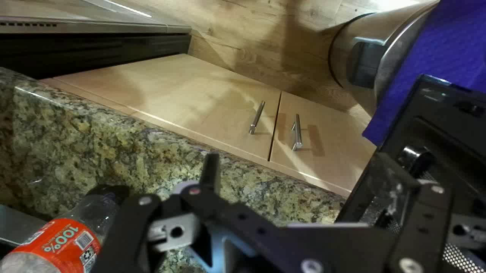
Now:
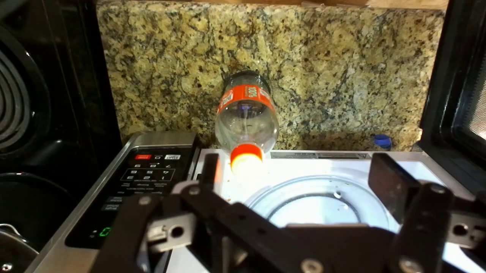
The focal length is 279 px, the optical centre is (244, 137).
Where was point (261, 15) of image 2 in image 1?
[143, 139]
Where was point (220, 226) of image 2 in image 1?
on the gripper
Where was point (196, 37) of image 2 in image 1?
[76, 135]
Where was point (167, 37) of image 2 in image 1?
[47, 125]
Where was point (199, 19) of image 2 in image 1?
[81, 121]
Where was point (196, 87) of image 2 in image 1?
[68, 179]
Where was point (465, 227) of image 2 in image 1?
on the gripper
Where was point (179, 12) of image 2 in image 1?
[63, 108]
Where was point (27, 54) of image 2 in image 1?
out of view
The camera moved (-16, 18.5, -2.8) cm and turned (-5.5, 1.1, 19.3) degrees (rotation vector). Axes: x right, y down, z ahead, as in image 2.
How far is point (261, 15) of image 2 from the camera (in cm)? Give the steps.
Same point in image 1: (143, 139)
Lens distortion: small
Without the rotation = (143, 139) rotated by (5.5, -1.1, -19.3) degrees = (139, 147)
Parallax in y = 147 − 15 = 132 px
Pixels from centre = 147 − 137 = 10 px
Depth = (focal length × move down − pixels from centre × move ahead) ÷ parallax = (279 × 18.5 − 10 × (-2.8)) ÷ 132 = (5161.5 − (-28)) ÷ 132 = 5189.5 ÷ 132 = 39.3 cm
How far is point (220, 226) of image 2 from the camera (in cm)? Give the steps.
Same point in image 1: it moves with the camera, so can't triangulate
Estimated depth ≈ 9.0 cm
